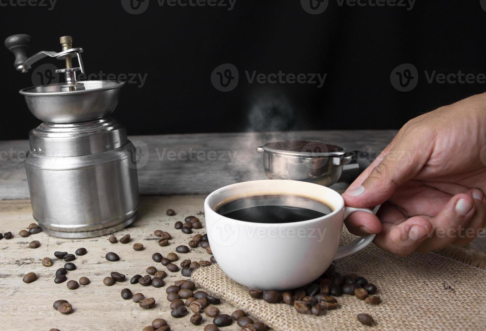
[request] How far from the camera would you say the white ceramic coffee cup is?
[reply] I'd estimate 18.1 inches.
[request] How far from the camera would you say the cup handle seen at <358, 242> is?
[reply] I'd estimate 20.1 inches.
[request] How wide is the cup handle seen at <358, 242>, so I know how far to open the claw?
[reply] I'd estimate 1.0 inches.
[request] Need the white ceramic coffee cup's length.
[reply] Roughly 4.5 inches.
